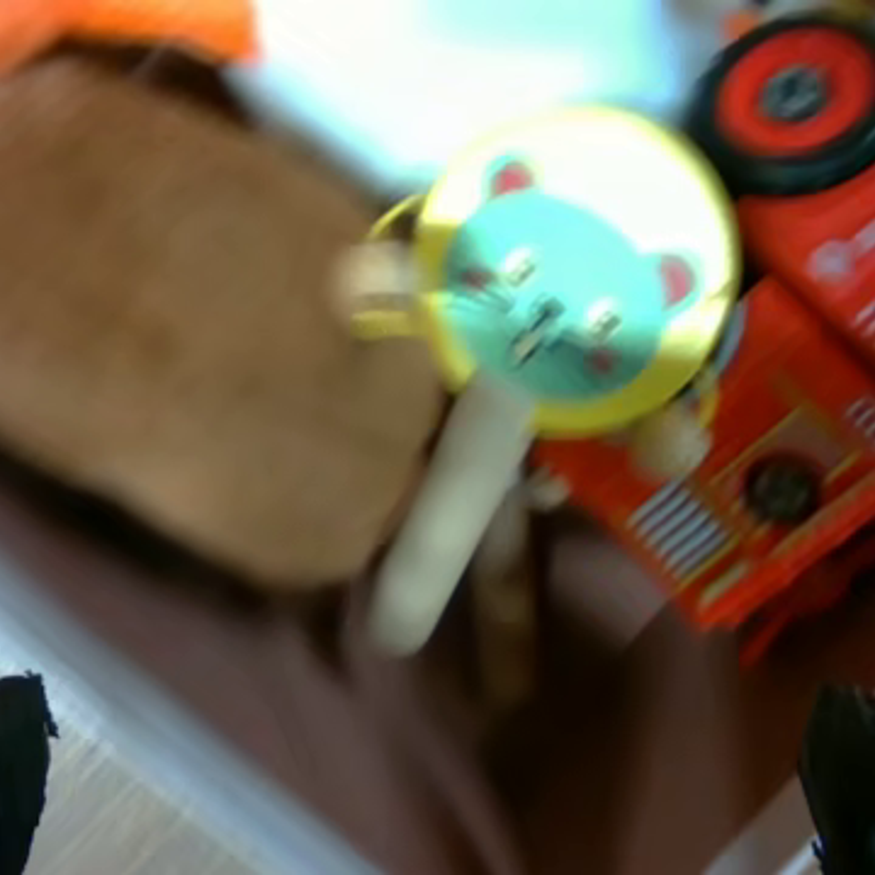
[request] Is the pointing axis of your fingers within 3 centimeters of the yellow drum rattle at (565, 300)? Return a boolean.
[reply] False
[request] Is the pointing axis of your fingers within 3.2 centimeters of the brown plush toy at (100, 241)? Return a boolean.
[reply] False
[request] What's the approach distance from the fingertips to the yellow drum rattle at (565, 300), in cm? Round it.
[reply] 5
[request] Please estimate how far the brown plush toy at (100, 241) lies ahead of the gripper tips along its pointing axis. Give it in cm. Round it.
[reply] 3
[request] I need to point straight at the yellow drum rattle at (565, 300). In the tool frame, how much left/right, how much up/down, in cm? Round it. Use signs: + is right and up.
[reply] 2, 4
